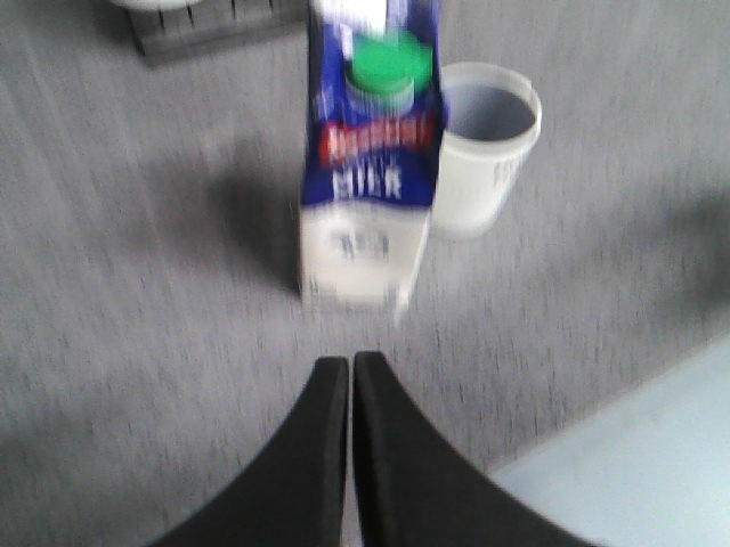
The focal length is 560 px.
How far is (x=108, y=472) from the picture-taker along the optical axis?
12.55 inches

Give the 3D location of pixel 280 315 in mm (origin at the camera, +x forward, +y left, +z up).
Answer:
(380, 58, -45)

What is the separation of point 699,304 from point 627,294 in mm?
49

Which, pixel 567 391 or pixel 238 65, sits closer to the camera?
pixel 567 391

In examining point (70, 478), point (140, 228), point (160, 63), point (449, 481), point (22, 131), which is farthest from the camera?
point (160, 63)

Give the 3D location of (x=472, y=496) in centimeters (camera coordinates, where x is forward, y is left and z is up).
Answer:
(6.7, -1.3, -3.0)

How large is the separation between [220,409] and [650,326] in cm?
29.0

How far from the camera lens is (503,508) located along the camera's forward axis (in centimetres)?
6.5

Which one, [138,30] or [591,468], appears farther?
[138,30]

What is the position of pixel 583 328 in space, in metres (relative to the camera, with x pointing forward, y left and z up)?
(0.384, -0.149, -0.055)

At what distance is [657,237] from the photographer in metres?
0.430

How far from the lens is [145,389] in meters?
0.346

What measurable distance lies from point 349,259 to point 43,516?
0.715ft

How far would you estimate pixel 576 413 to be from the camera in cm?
35.2

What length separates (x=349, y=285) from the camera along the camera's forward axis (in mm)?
363

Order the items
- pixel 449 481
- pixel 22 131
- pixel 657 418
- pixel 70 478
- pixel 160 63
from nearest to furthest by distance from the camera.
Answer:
pixel 449 481, pixel 70 478, pixel 657 418, pixel 22 131, pixel 160 63

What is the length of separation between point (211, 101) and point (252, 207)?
0.123 metres

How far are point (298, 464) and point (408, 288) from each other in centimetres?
29.7

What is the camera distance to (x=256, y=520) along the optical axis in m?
0.063

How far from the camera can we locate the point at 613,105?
1.681 ft

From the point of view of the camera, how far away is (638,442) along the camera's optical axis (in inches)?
13.64

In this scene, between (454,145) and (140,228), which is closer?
(454,145)

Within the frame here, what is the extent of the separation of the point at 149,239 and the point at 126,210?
3.5cm
